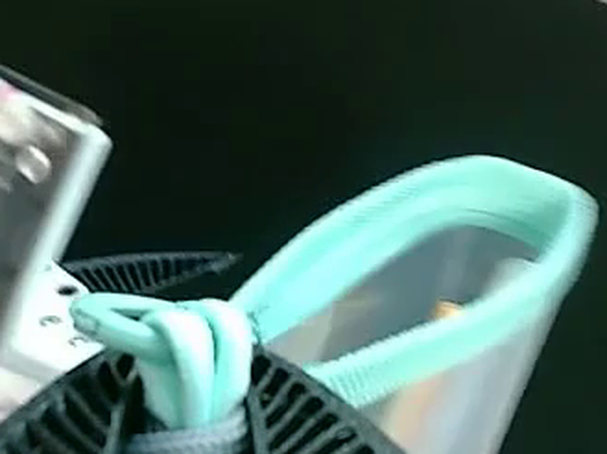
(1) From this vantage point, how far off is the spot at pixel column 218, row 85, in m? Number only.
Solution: 0.511
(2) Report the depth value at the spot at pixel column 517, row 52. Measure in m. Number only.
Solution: 0.510
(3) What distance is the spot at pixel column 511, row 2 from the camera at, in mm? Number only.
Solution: 535
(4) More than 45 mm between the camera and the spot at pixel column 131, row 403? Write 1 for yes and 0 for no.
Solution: 1
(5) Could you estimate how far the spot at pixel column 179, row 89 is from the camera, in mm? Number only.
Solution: 512
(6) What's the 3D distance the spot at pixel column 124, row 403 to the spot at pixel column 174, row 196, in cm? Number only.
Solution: 36.2
